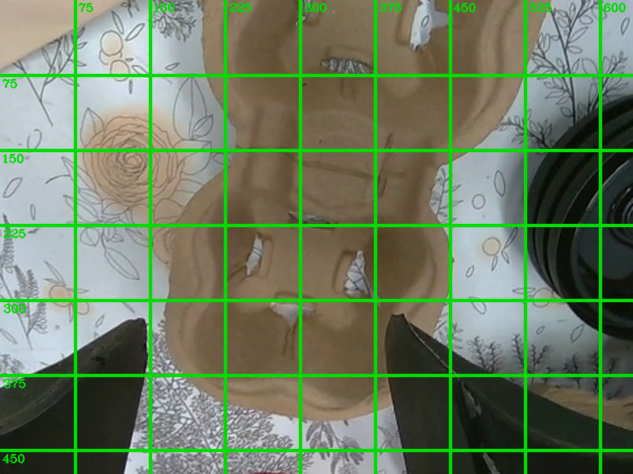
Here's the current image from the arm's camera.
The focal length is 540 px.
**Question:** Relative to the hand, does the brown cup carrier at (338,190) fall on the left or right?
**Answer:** Right

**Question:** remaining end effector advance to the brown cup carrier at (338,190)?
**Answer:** 5.9 centimetres

